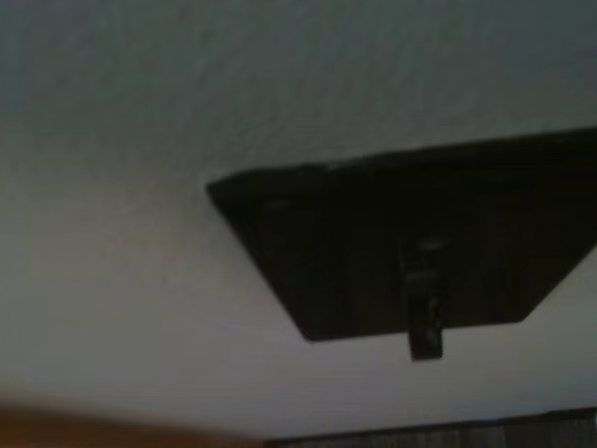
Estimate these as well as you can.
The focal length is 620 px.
The distance between the lens and the wall at (119, 102) is 8.6 cm.
The estimated distance from the wall at (119, 102) to pixel (152, 151) is 1.3 cm.
The estimated distance from pixel (184, 103) to pixel (142, 72) is 0.8 cm.
Relative to the camera, pixel (184, 103) sits at a depth of 8.7 cm.
The depth of pixel (124, 90) is 8.4 cm.
The distance between the camera and pixel (142, 72) comes out to 8.1 cm.
The picture puts pixel (72, 100) at a depth of 8.5 cm.
